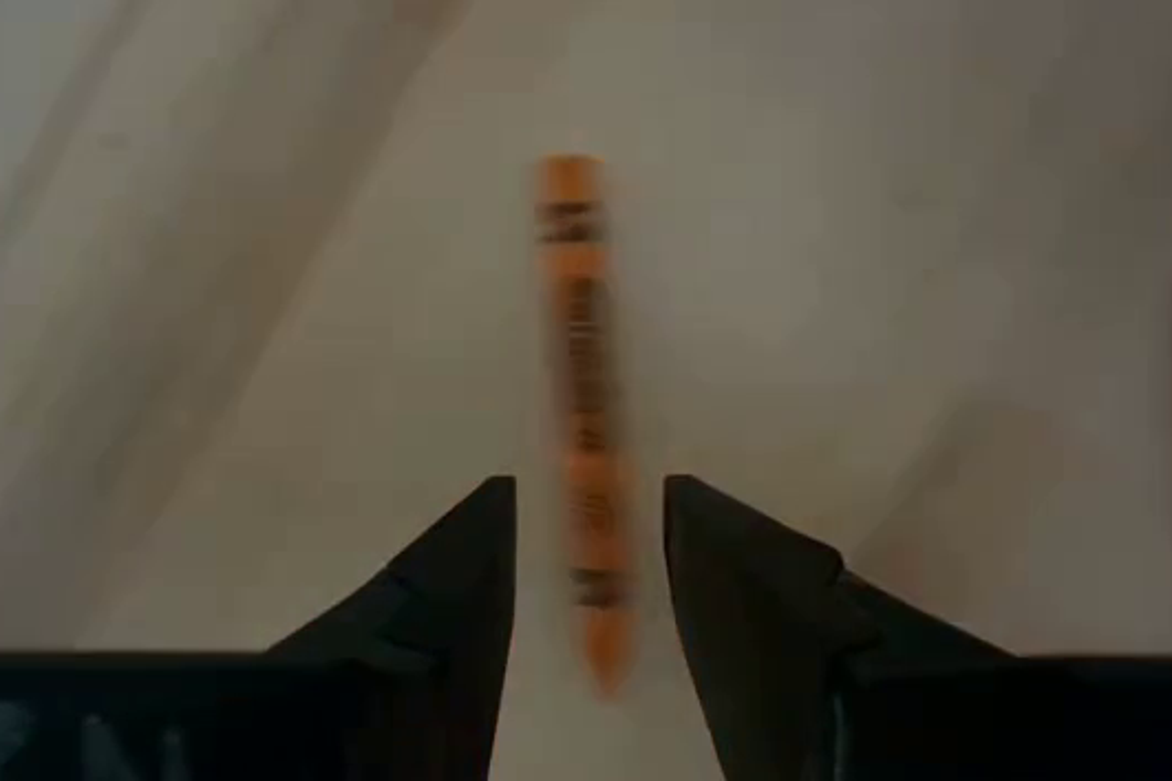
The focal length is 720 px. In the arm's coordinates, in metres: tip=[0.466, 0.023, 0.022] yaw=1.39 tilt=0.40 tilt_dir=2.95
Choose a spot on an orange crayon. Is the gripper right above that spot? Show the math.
Orange crayon: pixel (581, 407)
Going straight down, the gripper lands at: (595, 501)
Error right in the picture ~ -0.002 m
Error up in the picture ~ 0.018 m
Picture right, in the arm's axes = (cos(yaw), sin(yaw)) = (cos(1.39), sin(1.39)) = (0.180, 0.984)
Picture up, in the arm's axes = (-sin(yaw), cos(yaw)) = (-0.984, 0.180)
Move = error right * picture right + error up * picture up = -0.002 * (0.180, 0.984) + 0.018 * (-0.984, 0.180) = (-0.018, 0.001) m
New position = tip + move = (0.466, 0.023) + (-0.018, 0.001) = (0.448, 0.024) m
Length of the move = sqrt((-0.018)**2 + 0.001**2) = 0.018 m
Lined up (within 0.02 m)? 0.018 < 0.02, so yes
